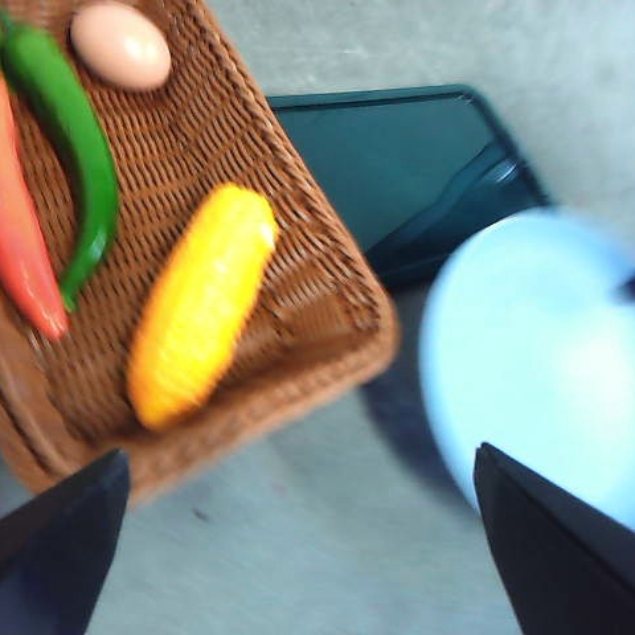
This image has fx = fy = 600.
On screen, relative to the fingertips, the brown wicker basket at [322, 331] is higher.
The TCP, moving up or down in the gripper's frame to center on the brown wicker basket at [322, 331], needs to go 5.4 cm down.
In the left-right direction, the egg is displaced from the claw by 10.5 cm left.
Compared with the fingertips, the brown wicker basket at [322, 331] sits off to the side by 0.9 cm right.
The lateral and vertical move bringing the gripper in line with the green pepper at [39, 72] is 14.2 cm left and 8.1 cm up.
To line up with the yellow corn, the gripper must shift left.
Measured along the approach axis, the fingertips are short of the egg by 27.9 cm.
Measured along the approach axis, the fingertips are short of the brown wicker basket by 20.8 cm.
